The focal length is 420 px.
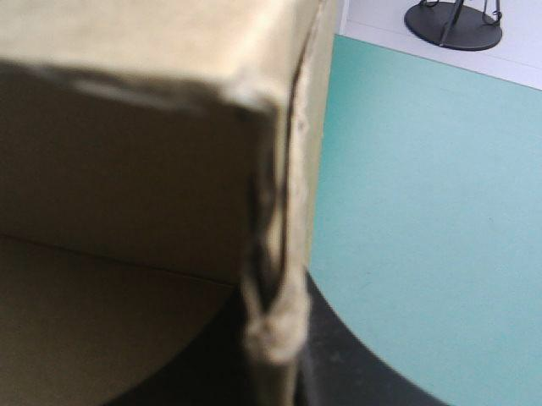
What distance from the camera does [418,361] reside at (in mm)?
260

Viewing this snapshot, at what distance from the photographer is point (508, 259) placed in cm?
31.2

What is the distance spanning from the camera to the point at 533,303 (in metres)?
0.288

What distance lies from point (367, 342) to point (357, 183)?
5.46 inches

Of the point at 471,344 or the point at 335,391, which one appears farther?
the point at 471,344

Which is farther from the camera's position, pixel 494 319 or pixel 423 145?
pixel 423 145

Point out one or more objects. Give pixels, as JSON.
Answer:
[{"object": "box", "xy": [128, 169]}]

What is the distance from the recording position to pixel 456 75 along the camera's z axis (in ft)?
1.561

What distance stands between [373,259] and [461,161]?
0.145 metres

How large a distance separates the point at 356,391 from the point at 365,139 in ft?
1.159

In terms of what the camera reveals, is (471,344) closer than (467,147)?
Yes

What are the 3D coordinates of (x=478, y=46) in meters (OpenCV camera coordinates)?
(0.824, -0.545, 1.674)

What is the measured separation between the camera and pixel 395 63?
49.0cm

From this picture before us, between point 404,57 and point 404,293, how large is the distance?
0.313 meters

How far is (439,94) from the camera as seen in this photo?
0.451 metres

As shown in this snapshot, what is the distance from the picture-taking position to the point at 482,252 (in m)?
0.316

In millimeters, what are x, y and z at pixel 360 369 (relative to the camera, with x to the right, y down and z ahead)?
(15, 31, 70)

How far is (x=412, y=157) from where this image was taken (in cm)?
38.3
